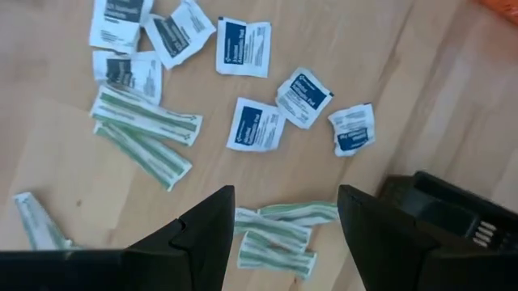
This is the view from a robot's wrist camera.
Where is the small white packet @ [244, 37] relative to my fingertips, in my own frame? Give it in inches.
left 1.0, up 2.7, forward 6.2
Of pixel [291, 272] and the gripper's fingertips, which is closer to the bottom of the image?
pixel [291, 272]
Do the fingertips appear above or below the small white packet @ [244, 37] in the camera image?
below
